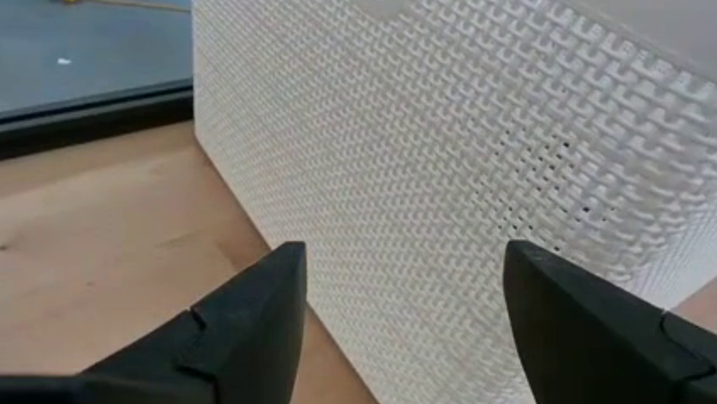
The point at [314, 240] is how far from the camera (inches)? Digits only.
10.1

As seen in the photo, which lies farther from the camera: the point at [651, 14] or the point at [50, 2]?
point at [50, 2]

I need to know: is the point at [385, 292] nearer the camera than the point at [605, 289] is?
no

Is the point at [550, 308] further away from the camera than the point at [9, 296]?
no

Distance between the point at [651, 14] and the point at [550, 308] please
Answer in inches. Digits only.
2.8

